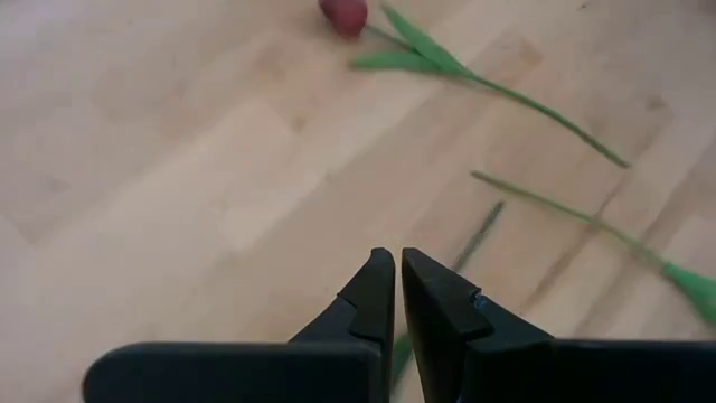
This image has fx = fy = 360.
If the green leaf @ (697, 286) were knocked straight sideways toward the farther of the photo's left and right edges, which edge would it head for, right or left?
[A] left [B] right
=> [A]
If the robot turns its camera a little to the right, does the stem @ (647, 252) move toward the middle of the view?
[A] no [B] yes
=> [B]
